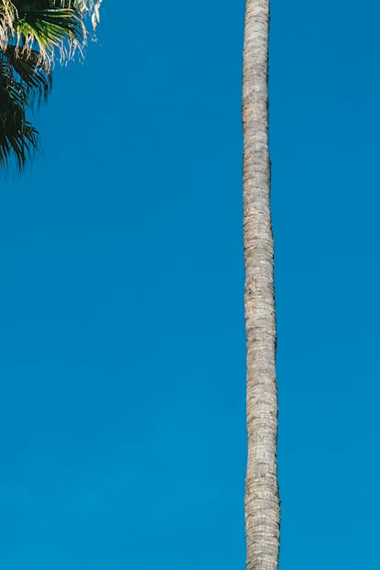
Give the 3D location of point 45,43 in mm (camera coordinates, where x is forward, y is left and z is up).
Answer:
(16836, 1626, 2712)

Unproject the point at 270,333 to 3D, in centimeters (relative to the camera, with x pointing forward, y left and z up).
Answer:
(1313, -69, -41)

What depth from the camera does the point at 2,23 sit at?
1627 centimetres

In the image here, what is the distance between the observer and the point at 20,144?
58.7ft

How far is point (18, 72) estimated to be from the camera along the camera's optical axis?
56.7 feet

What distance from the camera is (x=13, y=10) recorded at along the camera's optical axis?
1642cm

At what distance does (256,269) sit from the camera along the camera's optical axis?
1351 cm

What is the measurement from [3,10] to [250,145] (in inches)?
151

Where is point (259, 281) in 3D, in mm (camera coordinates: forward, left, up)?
(13428, -613, 30)

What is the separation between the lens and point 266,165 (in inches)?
552

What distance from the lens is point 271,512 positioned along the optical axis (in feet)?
40.3

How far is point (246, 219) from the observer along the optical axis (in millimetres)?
13734

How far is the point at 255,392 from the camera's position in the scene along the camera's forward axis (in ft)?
42.1
